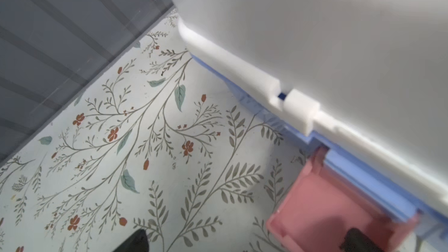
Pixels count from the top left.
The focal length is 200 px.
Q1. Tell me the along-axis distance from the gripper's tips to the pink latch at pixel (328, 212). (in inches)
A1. 0.2 inches

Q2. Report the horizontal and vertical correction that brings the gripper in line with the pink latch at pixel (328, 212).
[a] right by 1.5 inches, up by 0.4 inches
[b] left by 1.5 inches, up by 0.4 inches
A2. a

